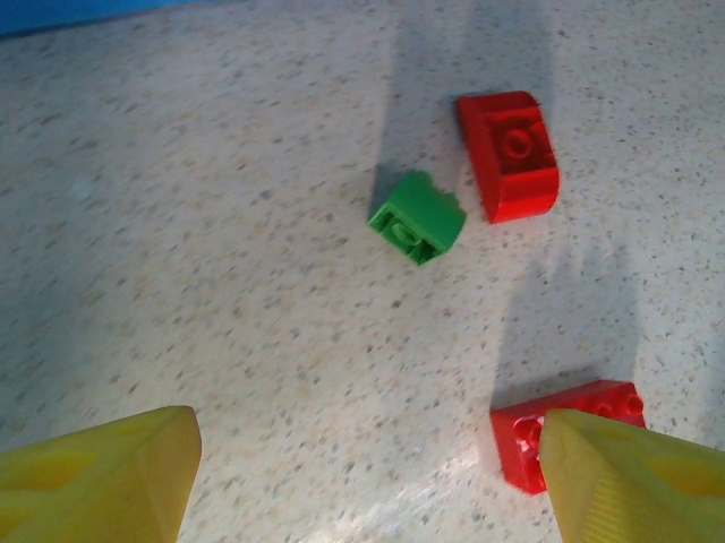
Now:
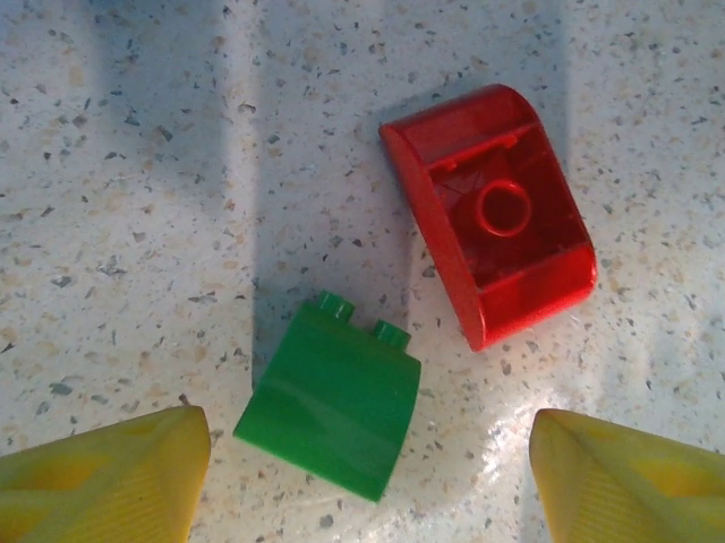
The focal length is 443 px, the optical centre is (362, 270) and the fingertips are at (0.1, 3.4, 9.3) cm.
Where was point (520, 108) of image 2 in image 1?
[530, 100]
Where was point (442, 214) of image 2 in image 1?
[487, 138]
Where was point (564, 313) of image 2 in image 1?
[540, 218]
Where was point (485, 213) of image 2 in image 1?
[507, 145]
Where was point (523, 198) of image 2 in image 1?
[527, 141]
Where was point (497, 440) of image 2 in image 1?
[495, 282]
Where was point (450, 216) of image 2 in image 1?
[491, 139]
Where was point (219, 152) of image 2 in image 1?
[368, 95]
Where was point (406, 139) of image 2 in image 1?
[470, 104]
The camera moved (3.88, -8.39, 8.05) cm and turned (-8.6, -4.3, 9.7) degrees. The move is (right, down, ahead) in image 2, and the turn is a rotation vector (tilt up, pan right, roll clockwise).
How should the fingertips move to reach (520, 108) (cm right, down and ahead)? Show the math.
In image 1: (530, 100)
Lens distortion: small
Without the rotation = (530, 100) rotated by (8.6, 4.3, -9.7) degrees = (543, -21)
Parallax in y = -21 - 108 = -129 px
Pixels from centre = -21 - 270 = -291 px
Depth = (focal length × move down - pixels from centre × move ahead) / parallax = (443 × (-8.39) - (-291) × 8.05) / (-129) = (-3716.77 - (-2342.55)) / (-129) = -1374.22 / (-129) = 10.7 cm
Right of the camera = (x - centre x) × depth / focal length = (520 - 362) × 10.7 / 443 = 3.8 cm
Down from the camera = (y - centre y) × depth / focal length = (108 - 270) × 10.7 / 443 = -3.9 cm
Offset = (right, down, depth) - fingertips = (3.8, -3.9, 10.7) - (0.1, 3.4, 9.3) = (3.7, -7.3, 1.4) cm
If I closed now, would that point be between the fingertips? no
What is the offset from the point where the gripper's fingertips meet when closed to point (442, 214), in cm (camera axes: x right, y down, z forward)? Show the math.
In image 1: (487, 138)
Lens distortion: small
Without the rotation = (487, 138) rotated by (8.6, 4.3, -9.7) degrees = (501, 33)
Parallax in y = 33 - 214 = -181 px
Pixels from centre = 33 - 270 = -237 px
Depth = (focal length × move down - pixels from centre × move ahead) / parallax = (443 × (-8.39) - (-237) × 8.05) / (-181) = (-3716.77 - (-1907.85)) / (-181) = -1808.92 / (-181) = 10.0 cm
Right of the camera = (x - centre x) × depth / focal length = (442 - 362) × 10.0 / 443 = 1.8 cm
Down from the camera = (y - centre y) × depth / focal length = (214 - 270) × 10.0 / 443 = -1.3 cm
Offset = (right, down, depth) - fingertips = (1.8, -1.3, 10.0) - (0.1, 3.4, 9.3) = (1.7, -4.7, 0.7) cm
If I closed now, would that point be between the fingertips? no
